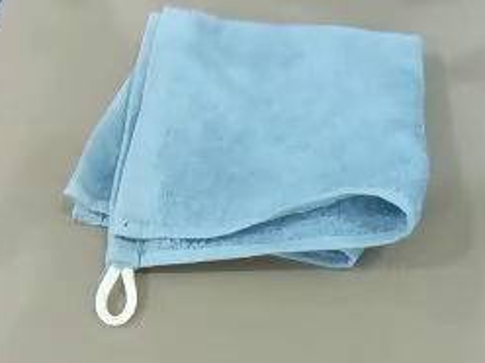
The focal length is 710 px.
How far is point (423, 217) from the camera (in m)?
0.39
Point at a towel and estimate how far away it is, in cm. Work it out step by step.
Pixel: (263, 151)
Endpoints: (67, 185), (424, 96)
Span in the image = √((424 − 67)² + (185 − 96)²) = 368 px
Real span ≈ 21.8 cm
Depth = focal length × real span ÷ span in the image = 710 × 21.8 ÷ 368 = 42.1 cm
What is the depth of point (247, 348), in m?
0.35
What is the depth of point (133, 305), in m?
0.36
